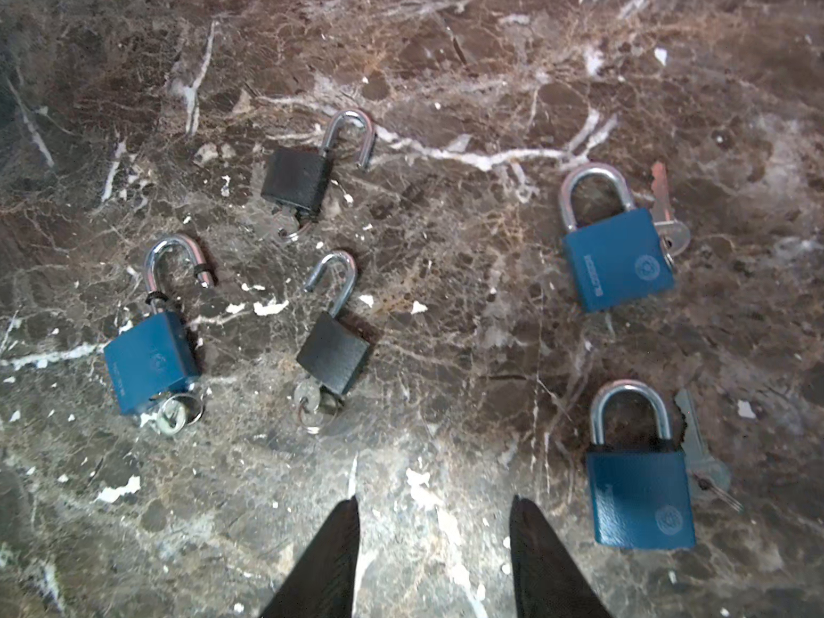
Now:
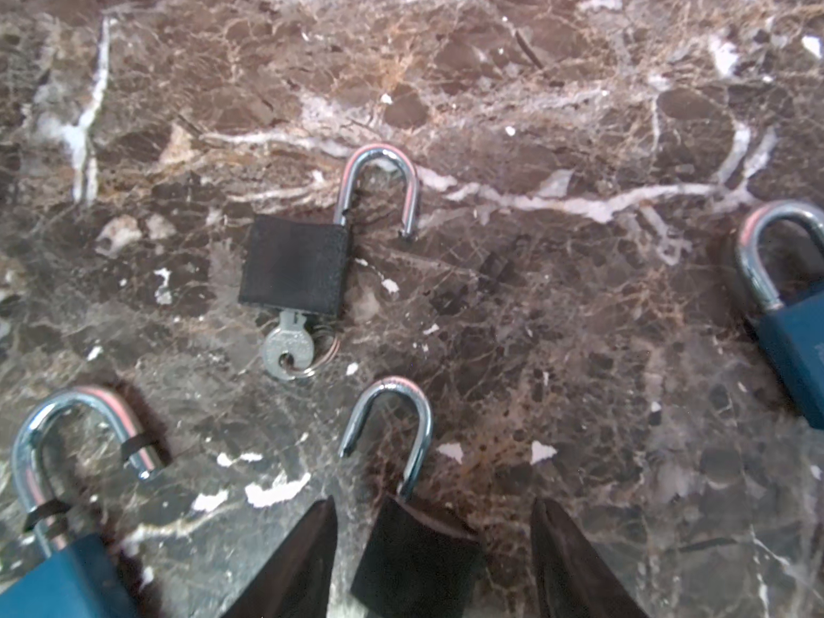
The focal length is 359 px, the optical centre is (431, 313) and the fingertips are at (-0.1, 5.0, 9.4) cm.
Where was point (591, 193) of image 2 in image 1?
[481, 150]
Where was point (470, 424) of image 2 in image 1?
[380, 286]
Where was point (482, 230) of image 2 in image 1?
[408, 169]
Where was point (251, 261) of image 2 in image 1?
[269, 172]
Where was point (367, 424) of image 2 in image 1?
[322, 278]
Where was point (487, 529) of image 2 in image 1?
[379, 347]
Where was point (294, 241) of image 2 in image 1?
[293, 162]
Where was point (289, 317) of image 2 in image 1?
[287, 208]
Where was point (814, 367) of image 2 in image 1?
[581, 269]
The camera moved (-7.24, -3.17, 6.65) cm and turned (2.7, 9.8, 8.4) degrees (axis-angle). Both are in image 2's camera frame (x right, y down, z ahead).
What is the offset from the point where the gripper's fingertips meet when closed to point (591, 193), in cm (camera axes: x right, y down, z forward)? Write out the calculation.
In image 1: (481, 150)
Lens distortion: small
Without the rotation = (481, 150) rotated by (-2.7, -9.8, -8.4) degrees = (397, 170)
Parallax in x = 397 - 591 = -194 px
Pixels from centre = 397 - 431 = -34 px
Depth = (focal length · move right - pixels from centre · move ahead) / parallax = (359 · (-7.24) - (-34) · 6.65) / (-194) = (-2599.16 - (-226.1)) / (-194) = -2373.06 / (-194) = 12.2 cm
Right of the camera ≈ 5.5 cm
Down from the camera ≈ -3.9 cm
Offset = (right, down, depth) - fingertips = (5.5, -3.9, 12.2) - (-0.1, 5.0, 9.4) = (5.6, -8.9, 2.8) cm
If I closed now, would that point be between the fingertips? no
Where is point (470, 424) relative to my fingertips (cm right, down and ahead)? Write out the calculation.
In image 1: (380, 286)
Lens distortion: small
Without the rotation = (380, 286) rotated by (-2.7, -9.8, -8.4) degrees = (313, 315)
Parallax in x = 313 - 470 = -157 px
Pixels from centre = 313 - 431 = -118 px
Depth = (focal length · move right - pixels from centre · move ahead) / parallax = (359 · (-7.24) - (-118) · 6.65) / (-157) = (-2599.16 - (-784.7)) / (-157) = -1814.46 / (-157) = 11.6 cm
Right of the camera ≈ 1.3 cm
Down from the camera ≈ 3.4 cm
Offset = (right, down, depth) - fingertips = (1.3, 3.4, 11.6) - (-0.1, 5.0, 9.4) = (1.4, -1.6, 2.2) cm
If I closed now, would that point be between the fingertips? no
